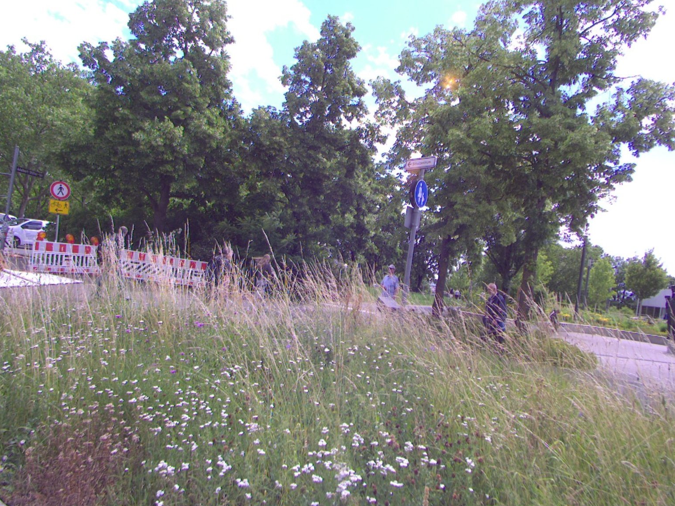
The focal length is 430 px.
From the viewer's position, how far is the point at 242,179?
18.1 metres

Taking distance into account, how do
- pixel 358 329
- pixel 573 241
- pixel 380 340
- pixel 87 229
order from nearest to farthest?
1. pixel 358 329
2. pixel 380 340
3. pixel 87 229
4. pixel 573 241

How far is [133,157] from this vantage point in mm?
16167

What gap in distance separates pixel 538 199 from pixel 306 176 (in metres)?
9.71

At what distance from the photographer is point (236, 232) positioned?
2037 cm

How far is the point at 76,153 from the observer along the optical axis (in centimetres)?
1613

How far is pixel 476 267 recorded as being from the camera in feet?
58.0

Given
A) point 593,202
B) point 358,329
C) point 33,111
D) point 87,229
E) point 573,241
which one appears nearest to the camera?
point 358,329

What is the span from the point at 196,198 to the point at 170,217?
2725mm

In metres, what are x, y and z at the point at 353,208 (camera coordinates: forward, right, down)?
(18.37, 0.69, -1.81)

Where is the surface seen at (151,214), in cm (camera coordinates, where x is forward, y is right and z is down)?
(2206, -928, -183)

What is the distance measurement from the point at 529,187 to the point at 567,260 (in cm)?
6696

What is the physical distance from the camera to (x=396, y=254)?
41415 millimetres

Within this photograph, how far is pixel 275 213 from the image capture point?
1564cm

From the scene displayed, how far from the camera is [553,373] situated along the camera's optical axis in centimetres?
465

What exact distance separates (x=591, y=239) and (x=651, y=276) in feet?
29.3

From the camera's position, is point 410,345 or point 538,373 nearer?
point 410,345

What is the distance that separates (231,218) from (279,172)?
2715mm

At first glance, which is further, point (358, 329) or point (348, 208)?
point (348, 208)

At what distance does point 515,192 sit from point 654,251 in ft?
86.4

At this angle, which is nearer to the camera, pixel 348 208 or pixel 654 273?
pixel 348 208

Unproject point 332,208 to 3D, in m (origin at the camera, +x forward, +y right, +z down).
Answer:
(18.33, -0.20, -1.81)

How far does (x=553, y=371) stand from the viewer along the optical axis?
4.61 meters
